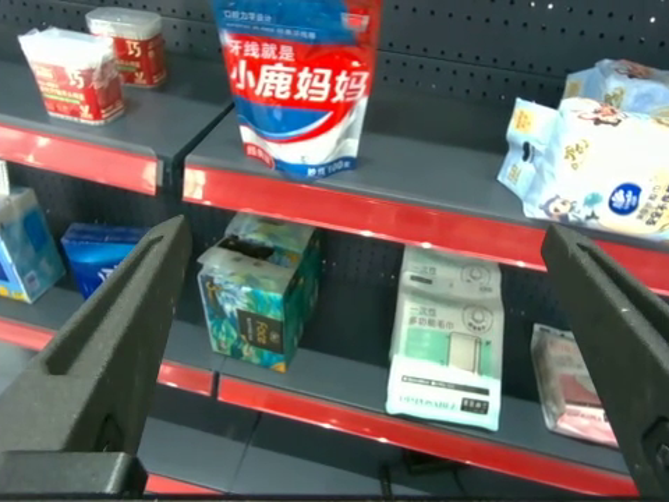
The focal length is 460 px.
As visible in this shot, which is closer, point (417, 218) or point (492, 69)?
point (417, 218)

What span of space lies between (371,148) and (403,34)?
0.689 feet

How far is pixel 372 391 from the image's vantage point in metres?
0.736

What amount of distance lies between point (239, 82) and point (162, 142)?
119 millimetres

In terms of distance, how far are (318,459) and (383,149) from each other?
0.722 metres

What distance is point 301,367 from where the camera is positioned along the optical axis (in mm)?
754

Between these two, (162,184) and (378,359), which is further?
(378,359)

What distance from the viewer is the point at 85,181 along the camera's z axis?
84.4 centimetres

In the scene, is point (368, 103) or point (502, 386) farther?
point (502, 386)

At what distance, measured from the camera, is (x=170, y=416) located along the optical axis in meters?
1.012

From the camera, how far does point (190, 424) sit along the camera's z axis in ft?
3.290

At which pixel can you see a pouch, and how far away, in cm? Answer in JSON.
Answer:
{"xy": [294, 84], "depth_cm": 43.4}

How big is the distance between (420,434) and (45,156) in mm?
616

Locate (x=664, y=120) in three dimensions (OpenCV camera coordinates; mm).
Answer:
(294, -116, 412)

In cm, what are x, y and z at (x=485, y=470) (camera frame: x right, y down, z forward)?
(32.5, 47.2, 98.5)

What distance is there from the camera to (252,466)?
3.139 feet

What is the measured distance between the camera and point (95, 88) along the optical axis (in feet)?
1.623

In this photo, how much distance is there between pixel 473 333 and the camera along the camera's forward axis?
28.71 inches
